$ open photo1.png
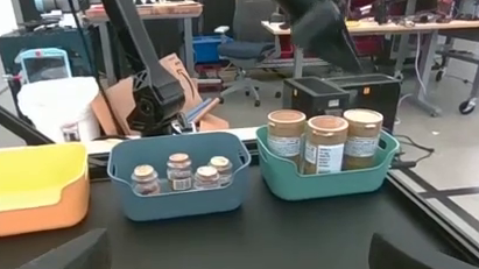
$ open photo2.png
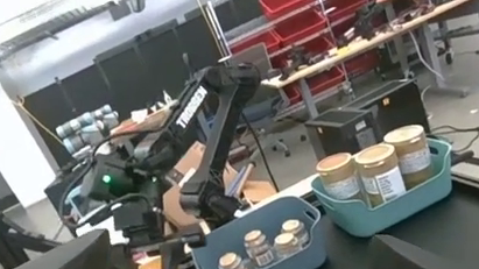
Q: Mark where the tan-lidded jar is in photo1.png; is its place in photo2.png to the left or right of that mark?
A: right
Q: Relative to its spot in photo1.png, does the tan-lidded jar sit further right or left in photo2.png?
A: right
